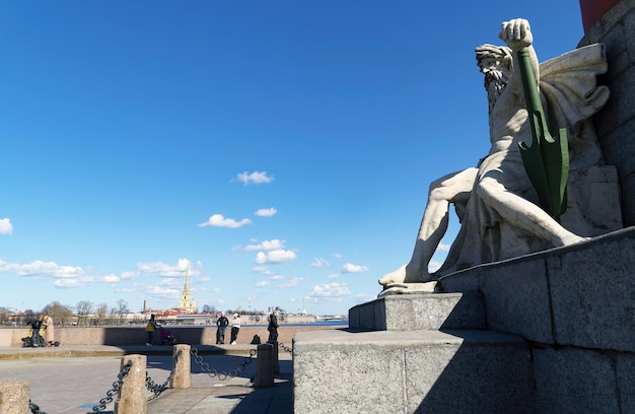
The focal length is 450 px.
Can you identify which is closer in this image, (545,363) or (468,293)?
(545,363)

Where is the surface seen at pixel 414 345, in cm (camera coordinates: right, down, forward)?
(56, 79, 259)

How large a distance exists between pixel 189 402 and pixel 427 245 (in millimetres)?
4539

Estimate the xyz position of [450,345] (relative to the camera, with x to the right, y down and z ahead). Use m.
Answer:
(0.77, 0.80, 2.59)

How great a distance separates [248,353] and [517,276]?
13554 mm

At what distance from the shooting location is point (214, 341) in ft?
61.5

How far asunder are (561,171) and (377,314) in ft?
5.99

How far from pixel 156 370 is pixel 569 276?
37.0 feet

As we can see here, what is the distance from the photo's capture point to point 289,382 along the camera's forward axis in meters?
9.02

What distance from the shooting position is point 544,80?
15.1 feet

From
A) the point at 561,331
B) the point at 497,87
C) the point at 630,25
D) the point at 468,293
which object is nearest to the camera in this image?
the point at 561,331

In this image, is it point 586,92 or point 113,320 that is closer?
point 586,92

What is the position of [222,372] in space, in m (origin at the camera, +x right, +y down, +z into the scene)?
(-2.27, 3.98, 10.83)

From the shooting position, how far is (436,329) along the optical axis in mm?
3318

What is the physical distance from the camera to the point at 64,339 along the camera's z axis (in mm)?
18938

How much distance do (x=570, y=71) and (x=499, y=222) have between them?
1.71 metres

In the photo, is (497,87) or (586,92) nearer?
(586,92)

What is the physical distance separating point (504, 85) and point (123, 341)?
18.6m

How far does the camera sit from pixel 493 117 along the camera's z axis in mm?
4871

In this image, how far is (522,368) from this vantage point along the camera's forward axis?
8.50 ft

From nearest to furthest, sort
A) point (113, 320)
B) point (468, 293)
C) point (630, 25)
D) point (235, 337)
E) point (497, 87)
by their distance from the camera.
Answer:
point (468, 293) < point (630, 25) < point (497, 87) < point (235, 337) < point (113, 320)

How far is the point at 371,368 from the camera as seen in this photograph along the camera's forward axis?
2596 millimetres

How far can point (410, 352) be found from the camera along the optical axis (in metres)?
2.59
